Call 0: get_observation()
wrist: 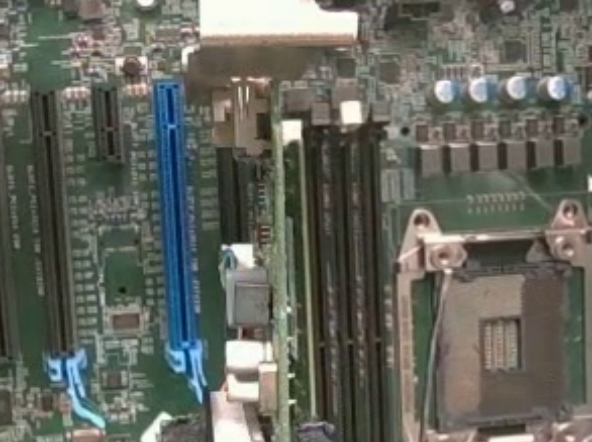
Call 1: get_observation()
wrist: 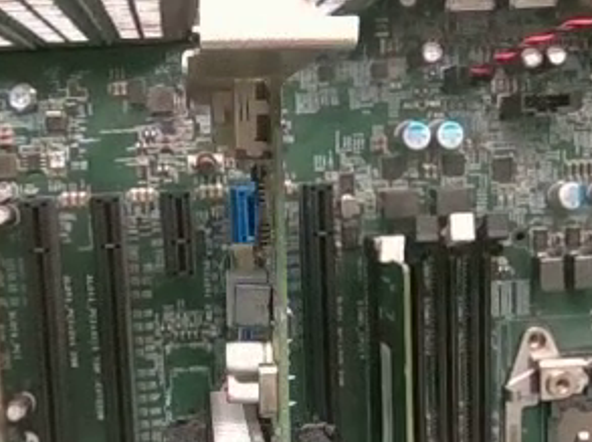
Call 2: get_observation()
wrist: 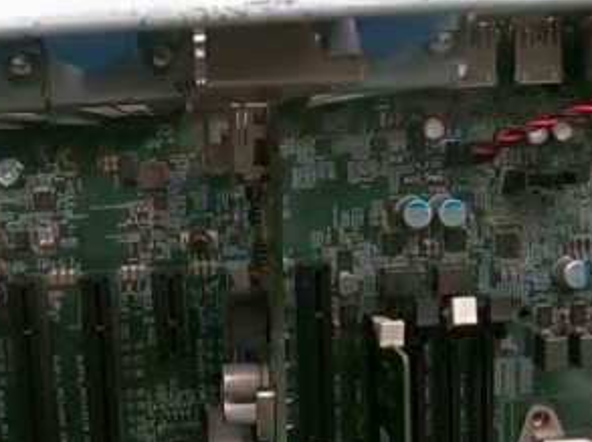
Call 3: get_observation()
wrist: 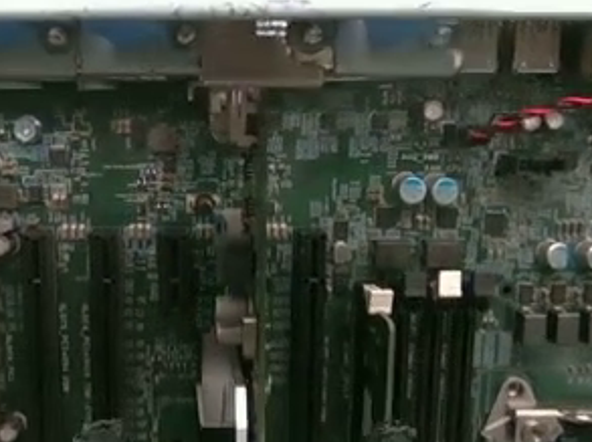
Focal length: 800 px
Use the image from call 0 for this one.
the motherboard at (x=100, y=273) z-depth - 26.7 cm
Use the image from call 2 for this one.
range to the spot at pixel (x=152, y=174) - 22.2 cm
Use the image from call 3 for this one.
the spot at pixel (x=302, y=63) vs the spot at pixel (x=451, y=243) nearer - the spot at pixel (x=302, y=63)
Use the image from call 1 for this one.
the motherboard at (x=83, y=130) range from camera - 22.8 cm
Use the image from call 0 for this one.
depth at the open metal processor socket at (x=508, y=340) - 30.0 cm
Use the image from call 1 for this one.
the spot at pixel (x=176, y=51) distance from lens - 23.0 cm
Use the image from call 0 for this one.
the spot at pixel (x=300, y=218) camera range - 27.3 cm
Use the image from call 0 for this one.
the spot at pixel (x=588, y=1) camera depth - 29.8 cm
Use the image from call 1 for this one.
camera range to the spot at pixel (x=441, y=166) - 24.5 cm
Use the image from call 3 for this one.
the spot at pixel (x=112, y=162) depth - 23.3 cm
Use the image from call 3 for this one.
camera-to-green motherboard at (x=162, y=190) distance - 23.6 cm
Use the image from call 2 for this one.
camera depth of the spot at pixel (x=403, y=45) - 11.5 cm
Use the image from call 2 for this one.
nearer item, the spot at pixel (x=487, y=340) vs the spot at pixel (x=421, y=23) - the spot at pixel (x=421, y=23)
